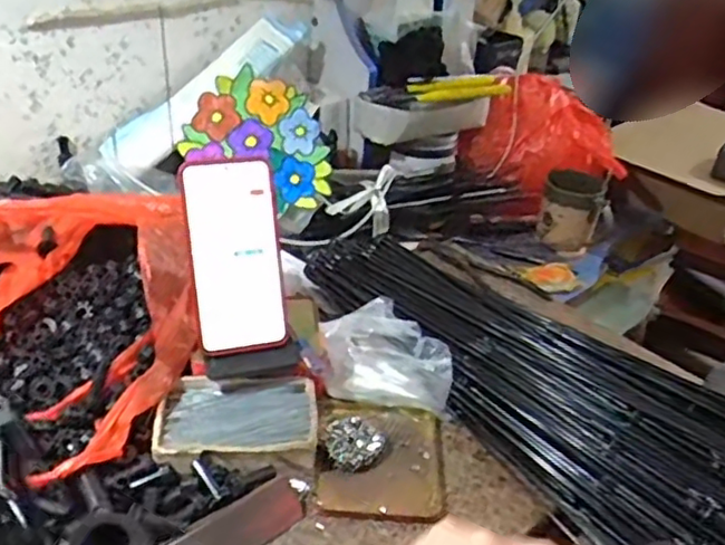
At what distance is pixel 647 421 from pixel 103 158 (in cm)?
66.8

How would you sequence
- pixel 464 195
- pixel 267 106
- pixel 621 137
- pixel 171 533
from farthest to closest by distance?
1. pixel 621 137
2. pixel 464 195
3. pixel 267 106
4. pixel 171 533

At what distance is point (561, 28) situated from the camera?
1.345 meters

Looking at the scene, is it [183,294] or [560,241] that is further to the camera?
[560,241]

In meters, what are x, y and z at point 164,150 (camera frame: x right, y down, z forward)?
(-0.243, -0.150, 0.868)

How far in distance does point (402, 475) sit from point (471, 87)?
0.601 metres

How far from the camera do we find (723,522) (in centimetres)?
50.8

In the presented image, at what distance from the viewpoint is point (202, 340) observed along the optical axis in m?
0.604

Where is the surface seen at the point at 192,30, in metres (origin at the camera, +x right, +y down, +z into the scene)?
(-0.222, -0.316, 0.924)

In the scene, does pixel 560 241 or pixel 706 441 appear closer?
pixel 706 441

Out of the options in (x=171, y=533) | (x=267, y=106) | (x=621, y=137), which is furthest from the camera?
(x=621, y=137)

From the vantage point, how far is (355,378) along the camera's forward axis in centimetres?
68.0

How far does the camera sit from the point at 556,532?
1.807 feet

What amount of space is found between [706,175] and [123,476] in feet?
3.186

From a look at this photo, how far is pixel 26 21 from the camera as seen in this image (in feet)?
2.555

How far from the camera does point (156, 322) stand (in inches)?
24.27

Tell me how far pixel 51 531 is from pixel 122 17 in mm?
613

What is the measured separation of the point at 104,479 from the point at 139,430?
0.046 metres

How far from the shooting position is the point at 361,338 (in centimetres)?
67.3

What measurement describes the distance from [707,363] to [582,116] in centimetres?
71.0

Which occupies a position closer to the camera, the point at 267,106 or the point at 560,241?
the point at 267,106

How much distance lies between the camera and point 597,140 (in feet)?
3.374

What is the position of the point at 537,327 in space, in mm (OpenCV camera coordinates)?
(181, 57, 731)
